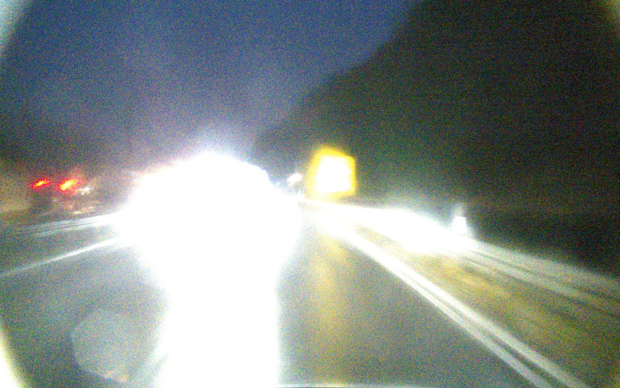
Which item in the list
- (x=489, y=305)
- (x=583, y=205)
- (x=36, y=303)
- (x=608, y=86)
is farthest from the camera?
(x=608, y=86)

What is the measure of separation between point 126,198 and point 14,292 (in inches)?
1133

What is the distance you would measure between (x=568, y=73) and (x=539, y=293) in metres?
10.7

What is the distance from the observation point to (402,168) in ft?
97.3

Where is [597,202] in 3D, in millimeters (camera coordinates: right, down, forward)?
(5791, 233, 10702)

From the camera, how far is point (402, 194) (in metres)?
27.0

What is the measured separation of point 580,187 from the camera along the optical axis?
1201 centimetres

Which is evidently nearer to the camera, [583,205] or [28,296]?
[28,296]

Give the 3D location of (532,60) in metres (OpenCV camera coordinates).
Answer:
(6.79, -3.86, 16.26)

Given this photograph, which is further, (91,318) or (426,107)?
(426,107)

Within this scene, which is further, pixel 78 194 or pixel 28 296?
pixel 78 194

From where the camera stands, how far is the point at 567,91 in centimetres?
1528

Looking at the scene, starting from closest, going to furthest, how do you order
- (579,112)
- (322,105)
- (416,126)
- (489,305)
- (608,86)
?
(489,305), (608,86), (579,112), (416,126), (322,105)

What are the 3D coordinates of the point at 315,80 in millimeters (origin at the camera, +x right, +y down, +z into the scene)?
(64, -8887, 44247)

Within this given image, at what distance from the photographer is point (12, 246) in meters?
10.4

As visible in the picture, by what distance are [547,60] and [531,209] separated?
6292 millimetres

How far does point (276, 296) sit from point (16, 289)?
178 inches

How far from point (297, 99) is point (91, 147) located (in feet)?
56.0

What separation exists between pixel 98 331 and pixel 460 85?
21.3 meters

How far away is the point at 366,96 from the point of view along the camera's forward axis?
44303mm

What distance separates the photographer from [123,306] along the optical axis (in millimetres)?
7297

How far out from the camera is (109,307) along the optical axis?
707 centimetres

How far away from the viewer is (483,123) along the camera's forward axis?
19.4m
